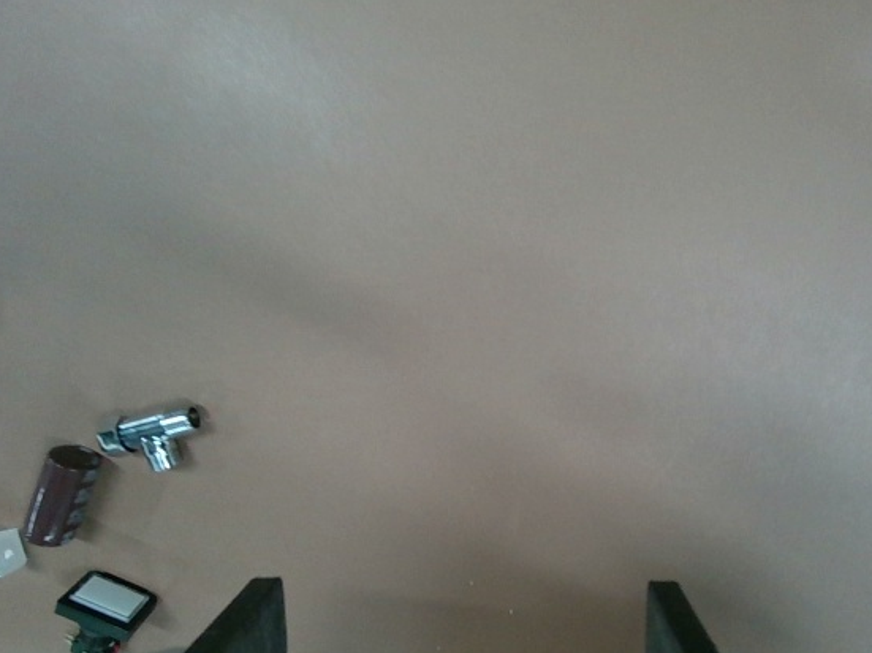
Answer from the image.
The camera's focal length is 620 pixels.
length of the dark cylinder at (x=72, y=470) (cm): 6.5
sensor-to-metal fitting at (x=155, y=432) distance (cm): 38.4
